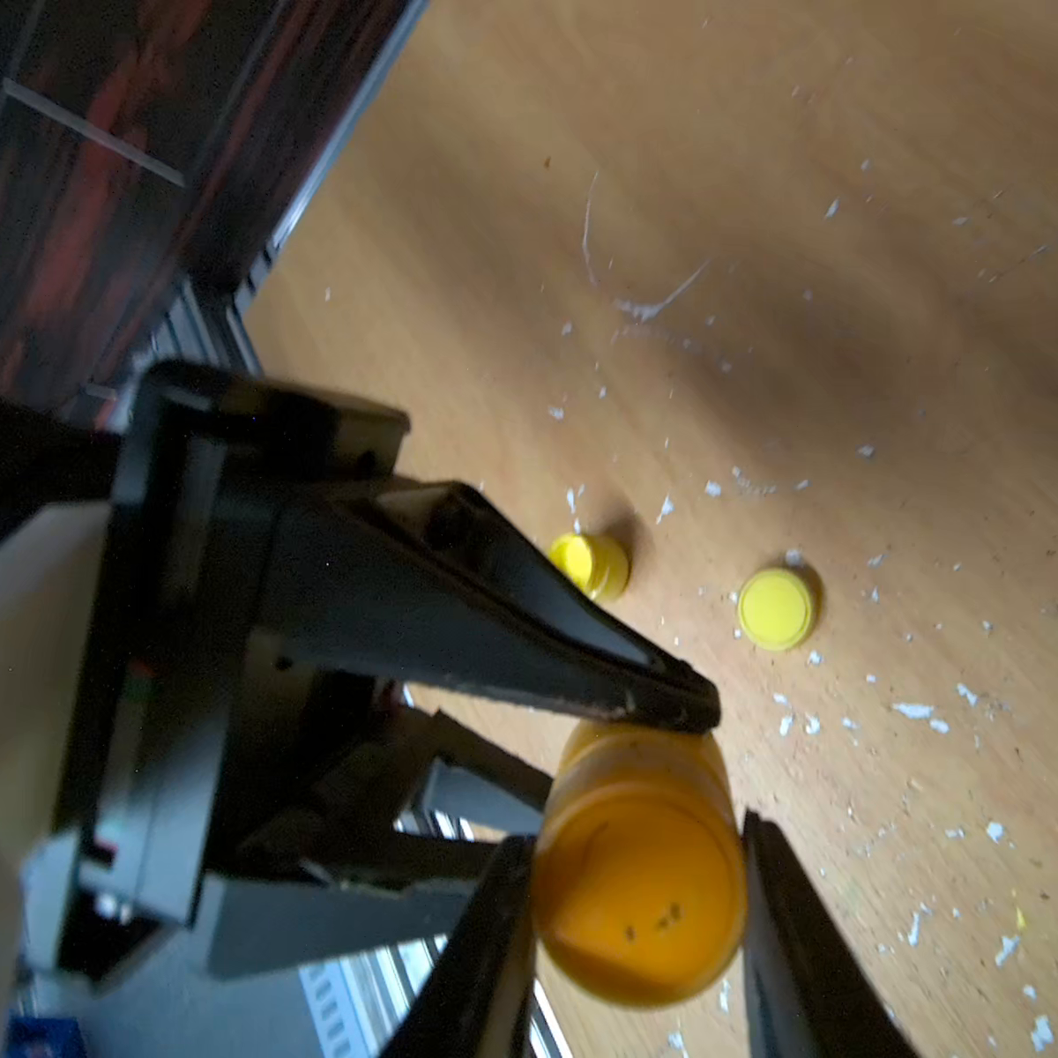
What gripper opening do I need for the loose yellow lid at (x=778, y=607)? 32 mm
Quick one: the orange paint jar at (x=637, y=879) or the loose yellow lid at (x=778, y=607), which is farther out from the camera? the loose yellow lid
